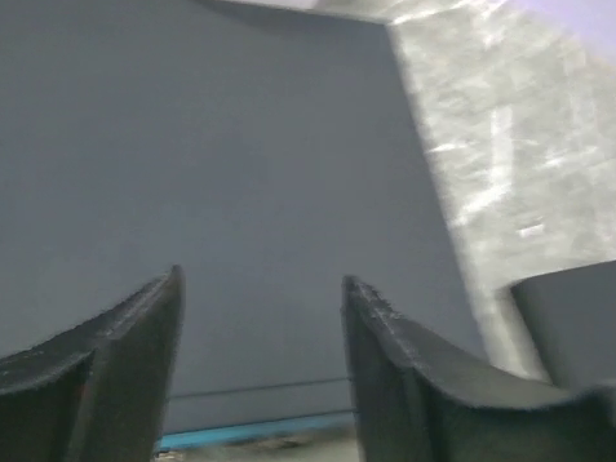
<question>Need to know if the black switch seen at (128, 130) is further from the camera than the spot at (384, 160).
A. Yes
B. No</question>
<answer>B</answer>
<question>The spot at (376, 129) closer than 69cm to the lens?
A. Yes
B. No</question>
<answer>A</answer>
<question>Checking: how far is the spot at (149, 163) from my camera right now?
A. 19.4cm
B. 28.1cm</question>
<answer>B</answer>
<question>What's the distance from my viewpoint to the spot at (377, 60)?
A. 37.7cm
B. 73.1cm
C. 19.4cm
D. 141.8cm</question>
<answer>A</answer>
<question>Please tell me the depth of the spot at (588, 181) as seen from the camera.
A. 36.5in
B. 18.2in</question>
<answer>B</answer>
